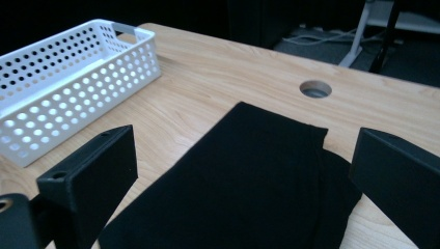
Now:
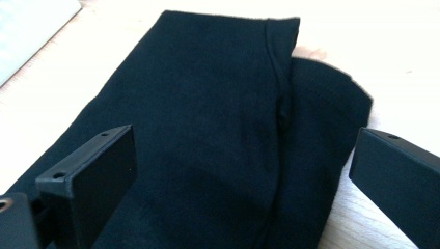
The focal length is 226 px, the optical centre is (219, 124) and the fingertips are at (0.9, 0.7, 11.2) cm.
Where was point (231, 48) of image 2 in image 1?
[288, 136]
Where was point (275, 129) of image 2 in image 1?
[317, 186]
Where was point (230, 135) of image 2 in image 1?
[288, 185]
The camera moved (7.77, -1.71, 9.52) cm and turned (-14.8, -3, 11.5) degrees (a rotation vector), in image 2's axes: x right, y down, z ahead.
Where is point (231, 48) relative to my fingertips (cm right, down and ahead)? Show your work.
Match in image 1: (288, 136)
Lens distortion: small
Corrected for the turn = (288, 136) rotated by (14.8, 3, -11.5) degrees = (298, 61)
Shift in x = 298 - 231 = 67 px
Pixels from centre = 298 - 219 = 79 px
Depth = (focal length * move right - pixels from centre * move ahead) / shift = (226 * 7.77 - 79 * 9.52) / 67 = (1756.02 - 752.08) / 67 = 1003.94 / 67 = 15.0 cm
Right of the camera = (x - centre x) * depth / focal length = (231 - 219) * 15.0 / 226 = 0.8 cm
Down from the camera = (y - centre y) * depth / focal length = (48 - 124) * 15.0 / 226 = -5.0 cm
From the fingertips = (right, down, depth) - fingertips = (0.8, -5.0, 15.0) - (0.9, 0.7, 11.2) = (-0.1, -5.7, 3.8) cm
Would closing now pinch that exact spot? no
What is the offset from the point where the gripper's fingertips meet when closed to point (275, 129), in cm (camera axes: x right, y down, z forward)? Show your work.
Match in image 1: (317, 186)
Lens distortion: small
Corrected for the turn = (317, 186) rotated by (14.8, 3, -11.5) degrees = (333, 106)
Shift in x = 333 - 275 = 58 px
Pixels from centre = 333 - 219 = 114 px
Depth = (focal length * move right - pixels from centre * move ahead) / shift = (226 * 7.77 - 114 * 9.52) / 58 = (1756.02 - 1085.28) / 58 = 670.74 / 58 = 11.6 cm
Right of the camera = (x - centre x) * depth / focal length = (275 - 219) * 11.6 / 226 = 2.9 cm
Down from the camera = (y - centre y) * depth / focal length = (129 - 124) * 11.6 / 226 = 0.3 cm
From the fingertips = (right, down, depth) - fingertips = (2.9, 0.3, 11.6) - (0.9, 0.7, 11.2) = (2.0, -0.4, 0.4) cm
Would closing now pinch that exact spot? yes
